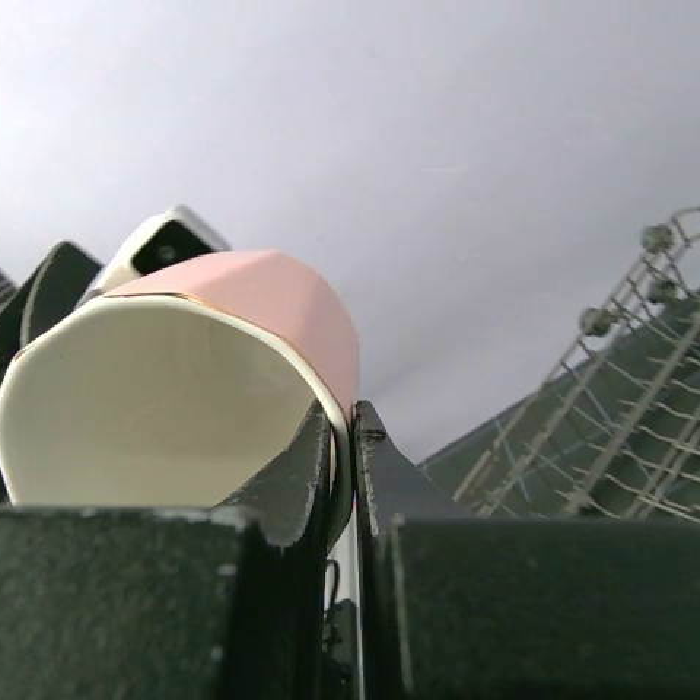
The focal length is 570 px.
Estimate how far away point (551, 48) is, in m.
0.574
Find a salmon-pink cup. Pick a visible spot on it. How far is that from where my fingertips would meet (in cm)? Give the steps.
Where the fingertips would meet: at (342, 418), depth ~ 14.9 cm
Salmon-pink cup: at (158, 397), depth ~ 17.3 cm
Forward = object depth - fingertip depth = 17.3 - 14.9 = 2.4 cm
Right of the fingertips ~ -5.7 cm
Down from the fingertips ~ -0.3 cm
Straight-line distance = sqrt(forward**2 + right**2 + down**2) = sqrt(2.4**2 + (-5.7)**2 + (-0.3)**2) = 6.2 cm
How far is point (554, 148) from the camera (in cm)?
61.6
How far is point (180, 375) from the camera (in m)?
0.178
